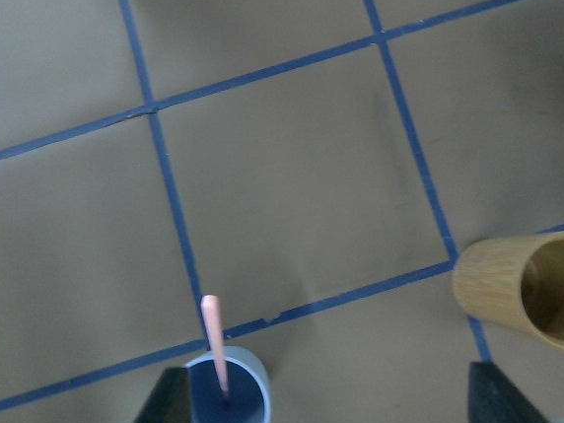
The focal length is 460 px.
### Estimate depth: pixel (135, 398).
43.6 centimeters

### Looking at this photo, what's the depth of pixel (413, 66)?
45.4 centimeters

### how far pixel (453, 375) from pixel (413, 66)
30.0 centimeters

### Work out how far pixel (453, 375) is from the camera's viewpoint.
42.4 centimeters

### what depth is pixel (425, 283) at
43.3 centimeters

### Could you estimate how far pixel (265, 239) is from the camera?
44.4 centimeters

